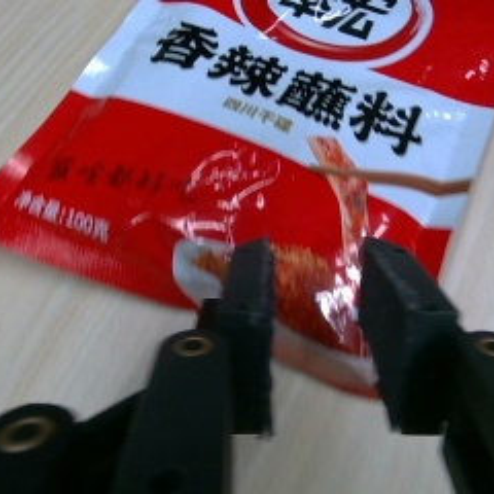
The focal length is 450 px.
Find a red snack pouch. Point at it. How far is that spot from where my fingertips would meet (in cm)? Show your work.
Where the fingertips would meet: at (316, 276), depth ~ 11.4 cm
Red snack pouch: at (258, 118), depth ~ 16.2 cm
Ahead = object depth - fingertip depth = 16.2 - 11.4 = 4.8 cm
Right of the fingertips ~ -1.7 cm
Down from the fingertips ~ -5.4 cm
Distance = sqrt(ahead**2 + right**2 + down**2) = sqrt(4.8**2 + (-1.7)**2 + (-5.4)**2) = 7.4 cm
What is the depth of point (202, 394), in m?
0.060
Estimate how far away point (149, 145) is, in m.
0.156
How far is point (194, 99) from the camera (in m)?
0.164
